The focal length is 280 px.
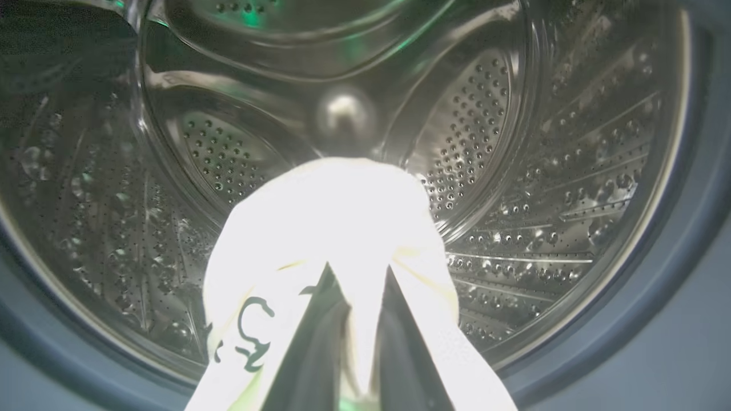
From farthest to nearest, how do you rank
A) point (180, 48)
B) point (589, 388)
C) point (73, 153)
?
1. point (180, 48)
2. point (73, 153)
3. point (589, 388)

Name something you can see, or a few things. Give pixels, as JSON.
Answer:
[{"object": "cream garment", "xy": [331, 217]}]

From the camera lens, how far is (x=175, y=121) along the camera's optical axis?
1.116ft

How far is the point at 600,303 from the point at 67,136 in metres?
0.436

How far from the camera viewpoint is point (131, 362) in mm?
156

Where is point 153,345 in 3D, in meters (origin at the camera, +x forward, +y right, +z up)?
(0.174, -0.134, -0.079)

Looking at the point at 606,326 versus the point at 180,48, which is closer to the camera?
the point at 606,326

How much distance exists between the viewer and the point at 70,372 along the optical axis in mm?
128

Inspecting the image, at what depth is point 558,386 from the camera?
15.0 centimetres

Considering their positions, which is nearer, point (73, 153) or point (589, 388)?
point (589, 388)

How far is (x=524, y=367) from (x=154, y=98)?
1.466ft

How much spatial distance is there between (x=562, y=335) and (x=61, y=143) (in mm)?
421

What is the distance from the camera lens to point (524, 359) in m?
0.178

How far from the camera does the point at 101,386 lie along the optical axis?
137 mm

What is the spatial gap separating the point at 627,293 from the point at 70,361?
0.935 ft

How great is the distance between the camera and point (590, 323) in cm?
15.5

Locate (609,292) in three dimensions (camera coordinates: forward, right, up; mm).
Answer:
(152, 137, -39)

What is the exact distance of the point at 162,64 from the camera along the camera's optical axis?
1.021 feet
